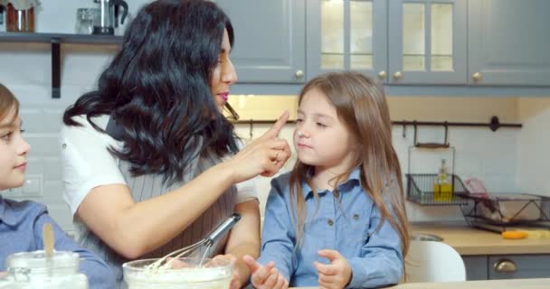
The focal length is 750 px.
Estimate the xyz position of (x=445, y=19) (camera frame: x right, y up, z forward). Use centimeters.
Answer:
(73, 54, 321)

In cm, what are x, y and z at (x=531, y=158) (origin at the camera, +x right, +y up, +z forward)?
(122, -7, 355)

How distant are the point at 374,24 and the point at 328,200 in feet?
4.93

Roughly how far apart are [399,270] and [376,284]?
0.11 meters

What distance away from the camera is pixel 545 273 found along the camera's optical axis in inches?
115

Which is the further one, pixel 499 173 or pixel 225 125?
pixel 499 173

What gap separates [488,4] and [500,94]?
0.39 metres

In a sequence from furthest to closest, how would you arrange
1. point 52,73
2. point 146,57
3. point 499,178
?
point 499,178 → point 52,73 → point 146,57

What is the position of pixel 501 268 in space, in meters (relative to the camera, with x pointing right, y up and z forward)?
(0.87, -0.48, 2.86)

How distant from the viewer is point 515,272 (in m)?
2.89

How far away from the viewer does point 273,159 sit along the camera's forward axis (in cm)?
151

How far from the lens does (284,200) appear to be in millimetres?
1816

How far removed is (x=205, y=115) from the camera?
1.66 meters

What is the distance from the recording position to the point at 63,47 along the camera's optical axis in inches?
123

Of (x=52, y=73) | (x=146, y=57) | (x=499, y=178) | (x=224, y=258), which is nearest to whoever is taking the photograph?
(x=224, y=258)

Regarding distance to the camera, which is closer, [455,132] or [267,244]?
[267,244]

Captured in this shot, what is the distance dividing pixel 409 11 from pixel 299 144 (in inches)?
61.3

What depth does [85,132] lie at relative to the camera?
1584mm

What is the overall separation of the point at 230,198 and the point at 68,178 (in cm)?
35

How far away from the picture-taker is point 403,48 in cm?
315

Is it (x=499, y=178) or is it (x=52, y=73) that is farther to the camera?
(x=499, y=178)

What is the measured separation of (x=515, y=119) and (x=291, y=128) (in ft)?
3.65

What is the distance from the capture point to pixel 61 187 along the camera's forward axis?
3.10 metres
